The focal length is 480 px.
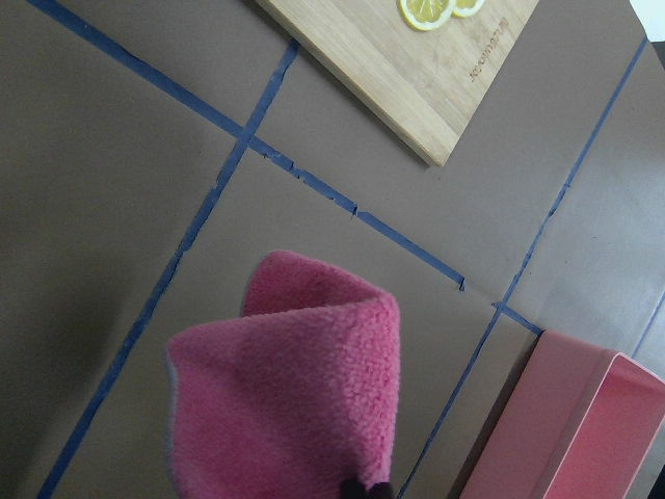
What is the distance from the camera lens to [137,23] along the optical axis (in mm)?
322

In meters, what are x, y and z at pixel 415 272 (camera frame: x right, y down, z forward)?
(0.087, 0.022, 0.514)

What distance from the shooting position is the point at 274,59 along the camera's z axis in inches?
14.83

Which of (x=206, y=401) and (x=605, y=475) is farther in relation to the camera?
(x=605, y=475)

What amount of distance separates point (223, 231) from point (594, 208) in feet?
1.715

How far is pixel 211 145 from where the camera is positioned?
369 mm

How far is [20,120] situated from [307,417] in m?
0.274

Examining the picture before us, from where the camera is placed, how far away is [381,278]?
1.614 ft

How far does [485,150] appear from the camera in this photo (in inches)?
20.56

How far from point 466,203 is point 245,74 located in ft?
0.908

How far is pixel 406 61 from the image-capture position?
423 mm

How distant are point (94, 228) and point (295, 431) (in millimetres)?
250

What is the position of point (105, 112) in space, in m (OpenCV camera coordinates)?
(-0.154, -0.094, 0.326)

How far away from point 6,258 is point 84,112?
10.9cm

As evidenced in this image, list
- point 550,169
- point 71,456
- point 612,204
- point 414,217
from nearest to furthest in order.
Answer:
point 71,456 → point 414,217 → point 550,169 → point 612,204

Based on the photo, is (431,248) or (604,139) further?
(604,139)

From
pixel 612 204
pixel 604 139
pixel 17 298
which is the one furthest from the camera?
pixel 612 204

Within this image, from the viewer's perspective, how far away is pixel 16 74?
0.296 meters

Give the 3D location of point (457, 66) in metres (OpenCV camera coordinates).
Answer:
(0.117, -0.174, 0.453)

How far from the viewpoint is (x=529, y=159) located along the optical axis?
0.563 metres

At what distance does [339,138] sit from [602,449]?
26.69 inches

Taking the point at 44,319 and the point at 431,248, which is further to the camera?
the point at 431,248

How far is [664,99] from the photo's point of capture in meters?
0.682
